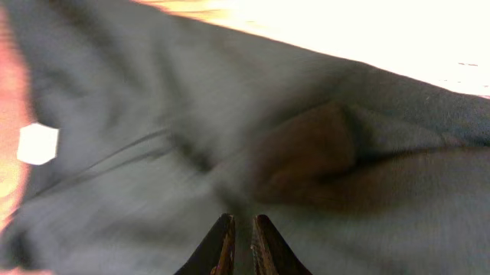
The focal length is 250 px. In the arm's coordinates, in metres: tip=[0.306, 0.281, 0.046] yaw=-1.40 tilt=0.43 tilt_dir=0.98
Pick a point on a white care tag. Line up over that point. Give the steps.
White care tag: at (38, 141)
Going straight down, the gripper lands at: (270, 186)
Error right in the picture ≈ -0.202 m
Error up in the picture ≈ 0.013 m
Picture right, in the arm's axes = (cos(yaw), sin(yaw)) = (cos(-1.40), sin(-1.40)) = (0.170, -0.985)
Picture up, in the arm's axes = (-sin(yaw), cos(yaw)) = (0.985, 0.170)
Move = error right × picture right + error up × picture up = -0.202 × (0.170, -0.985) + 0.013 × (0.985, 0.170) = (-0.022, 0.201) m
Target = tip + move = (0.306, 0.281) + (-0.022, 0.201) = (0.284, 0.482) m
Length of the move = √((-0.022)² + 0.201²) = 0.202 m
Lined up already (within 0.02 m)? 0.202 ≥ 0.02, so no
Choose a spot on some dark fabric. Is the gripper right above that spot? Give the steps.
Dark fabric: at (217, 121)
Going straight down, the gripper lands at: (270, 186)
Error right in the picture ≈ -0.034 m
Error up in the picture ≈ 0.035 m
Picture right, in the arm's axes = (cos(yaw), sin(yaw)) = (cos(-1.40), sin(-1.40)) = (0.170, -0.985)
Picture up, in the arm's axes = (-sin(yaw), cos(yaw)) = (0.985, 0.170)
Move = error right × picture right + error up × picture up = -0.034 × (0.170, -0.985) + 0.035 × (0.985, 0.170) = (0.029, 0.039) m
Target = tip + move = (0.306, 0.281) + (0.029, 0.039) = (0.335, 0.320) m
Length of the move = √(0.029² + 0.039²) = 0.049 m
Lined up (within 0.02 m)? 0.049 ≥ 0.02, so no
